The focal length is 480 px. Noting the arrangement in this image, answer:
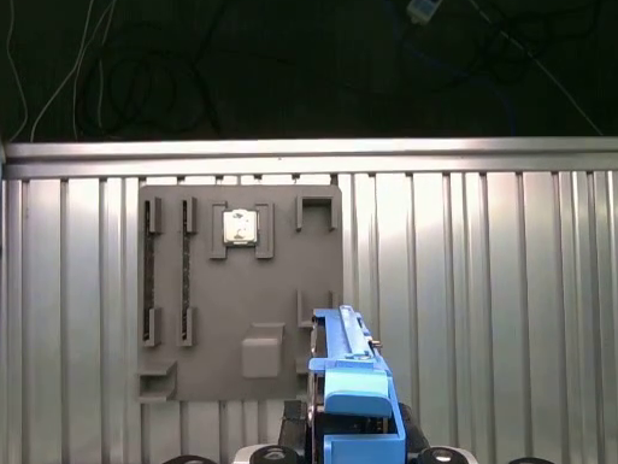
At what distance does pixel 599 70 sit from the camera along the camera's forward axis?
139.9cm

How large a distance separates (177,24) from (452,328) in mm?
1228

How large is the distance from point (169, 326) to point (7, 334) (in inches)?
6.62

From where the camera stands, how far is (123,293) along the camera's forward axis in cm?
49.0

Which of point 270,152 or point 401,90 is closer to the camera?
point 270,152

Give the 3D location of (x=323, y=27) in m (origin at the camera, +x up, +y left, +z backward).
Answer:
(0.590, -0.042, -1.375)

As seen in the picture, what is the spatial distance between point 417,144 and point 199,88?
1.003m

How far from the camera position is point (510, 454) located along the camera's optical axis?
0.493 meters

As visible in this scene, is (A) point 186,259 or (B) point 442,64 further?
(B) point 442,64

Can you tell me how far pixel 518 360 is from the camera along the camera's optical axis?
0.500m

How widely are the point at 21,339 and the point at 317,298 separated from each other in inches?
12.02

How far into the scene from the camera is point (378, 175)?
50.5 centimetres

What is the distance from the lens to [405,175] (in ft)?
1.662

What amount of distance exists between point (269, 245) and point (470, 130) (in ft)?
3.555

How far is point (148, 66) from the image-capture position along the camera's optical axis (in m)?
1.360

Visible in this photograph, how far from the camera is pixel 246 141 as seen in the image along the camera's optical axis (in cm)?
50.2

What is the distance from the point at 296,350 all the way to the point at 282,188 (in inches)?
6.52

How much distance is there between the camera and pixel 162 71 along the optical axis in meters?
1.359

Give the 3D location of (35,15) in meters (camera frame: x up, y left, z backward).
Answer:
(0.620, 0.781, -1.366)

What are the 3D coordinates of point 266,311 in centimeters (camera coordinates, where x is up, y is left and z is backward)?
(-8.0, 4.3, -48.2)

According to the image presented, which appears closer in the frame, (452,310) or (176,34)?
(452,310)
